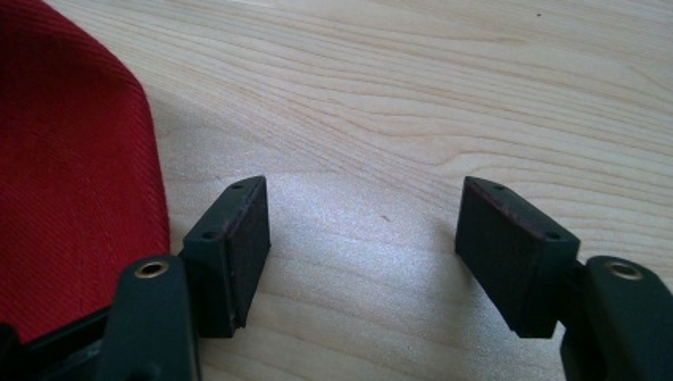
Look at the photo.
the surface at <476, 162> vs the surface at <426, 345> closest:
the surface at <426, 345>
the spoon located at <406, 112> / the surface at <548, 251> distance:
no spoon in view
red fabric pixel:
<72, 159>
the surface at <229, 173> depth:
12.4 centimetres
